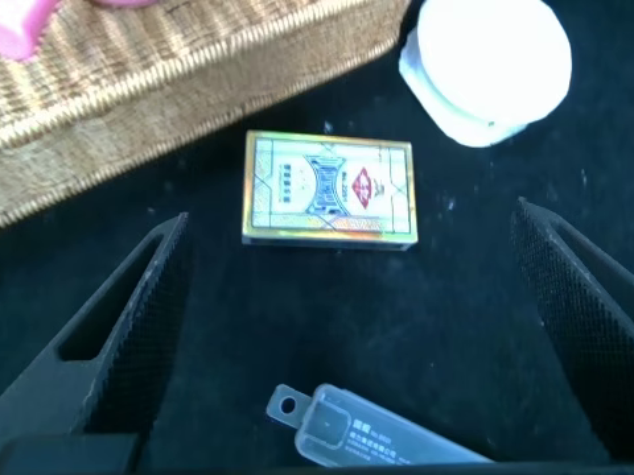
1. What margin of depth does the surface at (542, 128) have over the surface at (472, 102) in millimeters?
About 40 mm.
